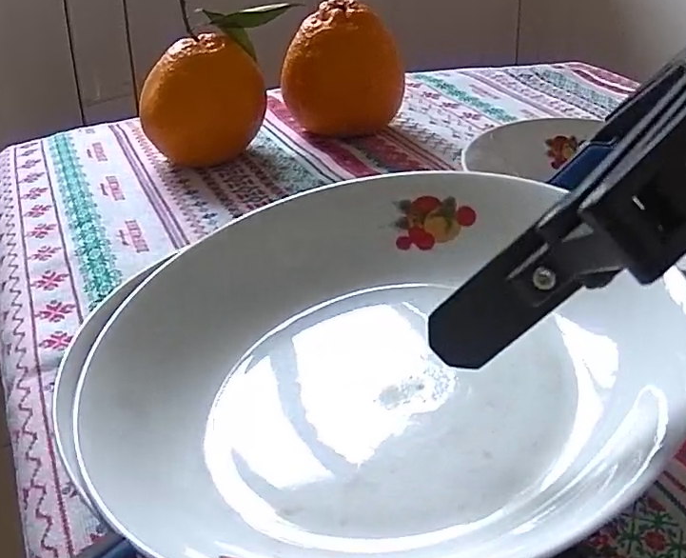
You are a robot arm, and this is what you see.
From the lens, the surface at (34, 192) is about 40.7 centimeters away.
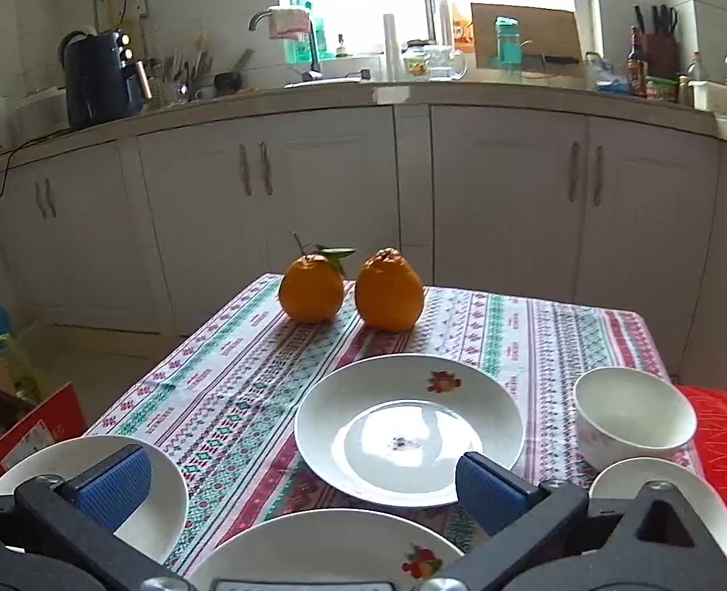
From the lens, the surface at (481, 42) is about 132.1 centimeters away.
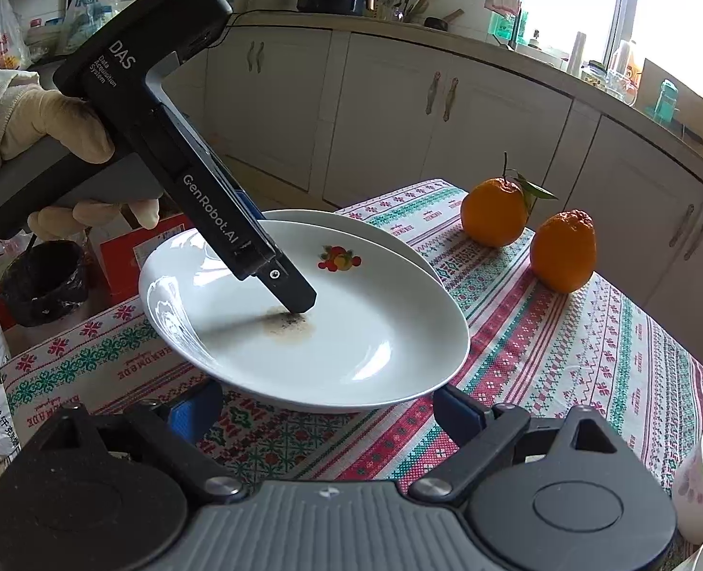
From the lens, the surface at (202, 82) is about 147.9 centimeters away.
